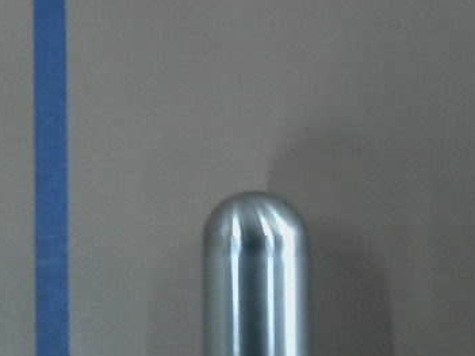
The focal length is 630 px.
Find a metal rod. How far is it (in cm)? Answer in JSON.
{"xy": [257, 328], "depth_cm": 13.8}
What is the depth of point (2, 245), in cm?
17.8
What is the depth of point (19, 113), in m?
0.18
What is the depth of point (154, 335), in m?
0.17
